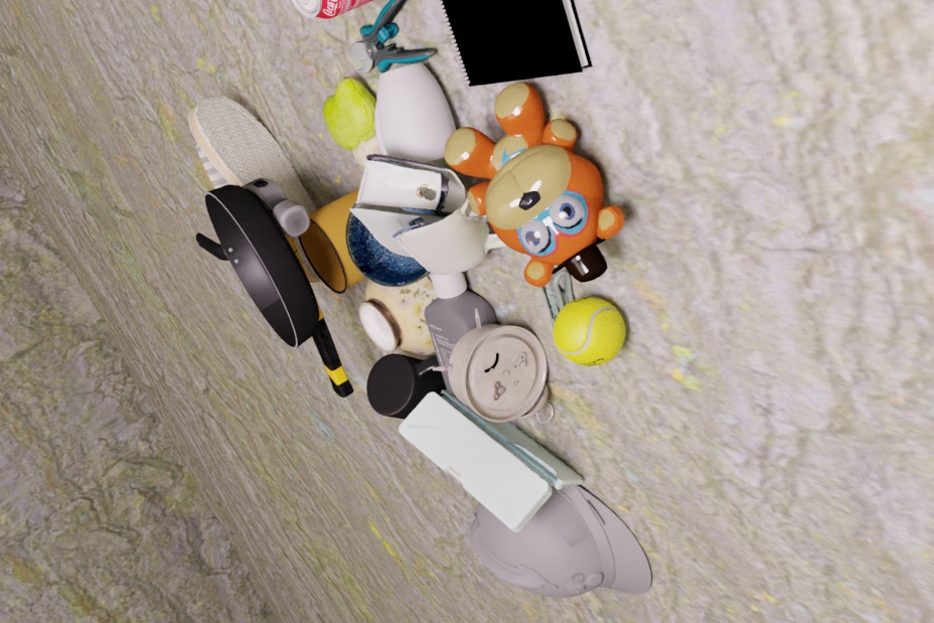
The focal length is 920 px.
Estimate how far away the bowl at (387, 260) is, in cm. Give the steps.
Endpoints: (349, 216), (440, 216)
True span ≈ 10.0 cm
Span in the image = 440 − 349 = 91 px
Distance = focal length × true span / span in the image = 920 × 10.0 / 91 = 101.1 cm
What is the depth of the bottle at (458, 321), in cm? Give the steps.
Endpoints: (463, 273), (446, 386)
True span ≈ 13.2 cm
Span in the image = √((463 − 446)² + (386 − 273)²) = 114 px
Distance = focal length × true span / span in the image = 920 × 13.2 / 114 = 106.5 cm
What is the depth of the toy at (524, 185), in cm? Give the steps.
Endpoints: (495, 112), (605, 266)
True span ≈ 16.2 cm
Span in the image = √((605 − 495)² + (266 − 112)²) = 189 px
Distance = focal length × true span / span in the image = 920 × 16.2 / 189 = 78.9 cm
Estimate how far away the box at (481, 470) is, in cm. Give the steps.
Endpoints: (425, 396), (546, 502)
True span ≈ 18.9 cm
Span in the image = √((546 − 425)² + (502 − 396)²) = 161 px
Distance = focal length × true span / span in the image = 920 × 18.9 / 161 = 108.0 cm
